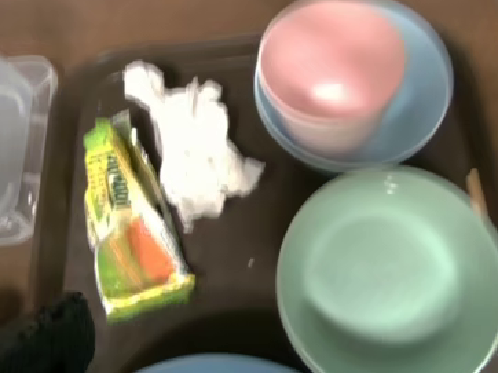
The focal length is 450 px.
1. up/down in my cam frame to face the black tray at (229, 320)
down
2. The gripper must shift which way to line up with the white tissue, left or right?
left
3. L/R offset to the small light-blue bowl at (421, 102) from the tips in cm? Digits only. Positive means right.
7.7
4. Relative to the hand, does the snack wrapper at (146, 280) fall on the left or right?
left
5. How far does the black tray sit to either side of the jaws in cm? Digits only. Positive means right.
-4.2
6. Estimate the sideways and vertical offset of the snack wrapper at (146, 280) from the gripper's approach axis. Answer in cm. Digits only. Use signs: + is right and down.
(-9.3, 11.7)
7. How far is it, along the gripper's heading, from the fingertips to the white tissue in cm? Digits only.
18.1
